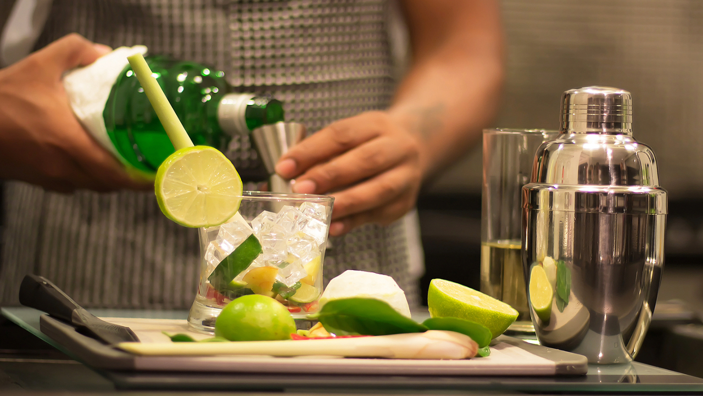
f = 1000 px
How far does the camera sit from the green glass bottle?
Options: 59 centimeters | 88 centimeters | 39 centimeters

88 centimeters

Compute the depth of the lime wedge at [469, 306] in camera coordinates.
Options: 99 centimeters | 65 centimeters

65 centimeters

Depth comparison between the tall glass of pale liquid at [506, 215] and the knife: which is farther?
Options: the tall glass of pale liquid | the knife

the tall glass of pale liquid

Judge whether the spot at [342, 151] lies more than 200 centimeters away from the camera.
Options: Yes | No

No

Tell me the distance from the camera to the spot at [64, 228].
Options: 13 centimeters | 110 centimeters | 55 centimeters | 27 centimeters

110 centimeters

